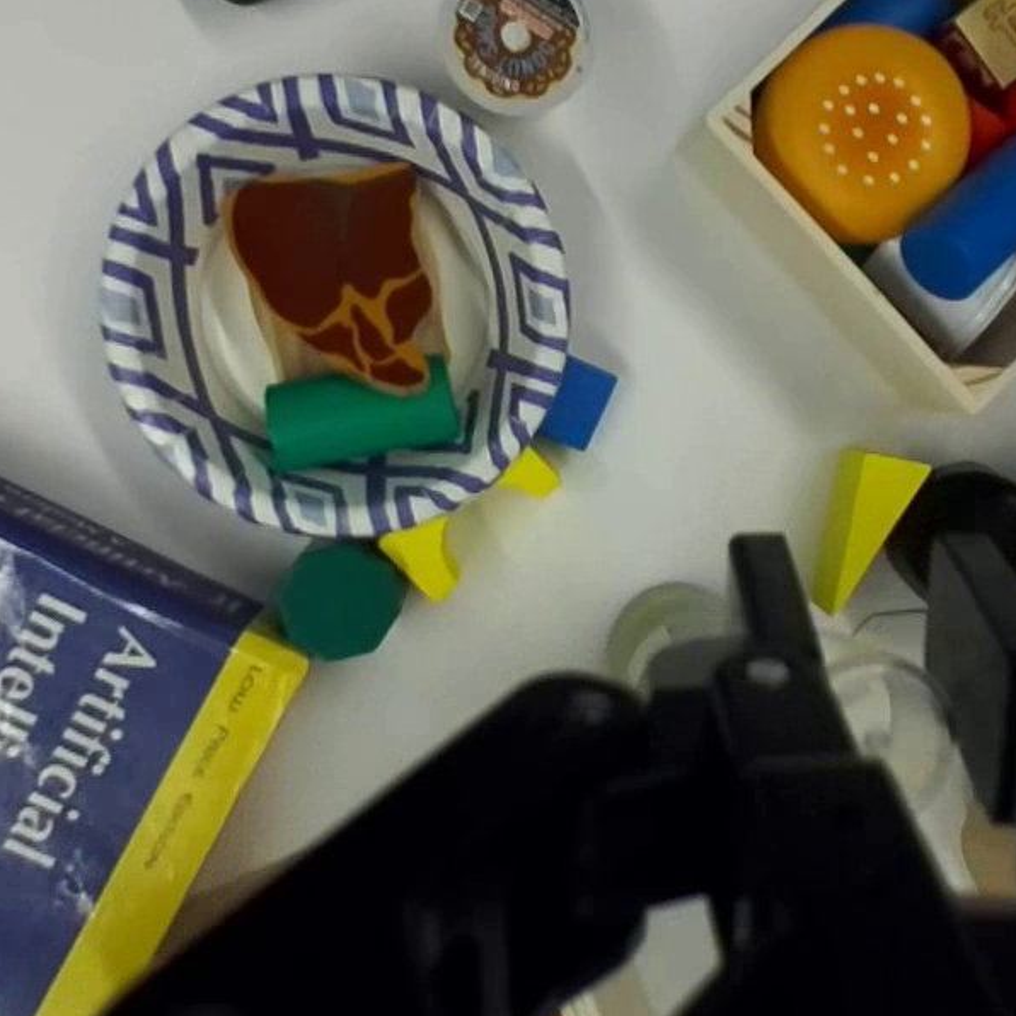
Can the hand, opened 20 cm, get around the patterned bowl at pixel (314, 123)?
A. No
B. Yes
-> B
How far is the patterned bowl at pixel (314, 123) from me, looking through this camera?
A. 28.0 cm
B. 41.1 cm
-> B
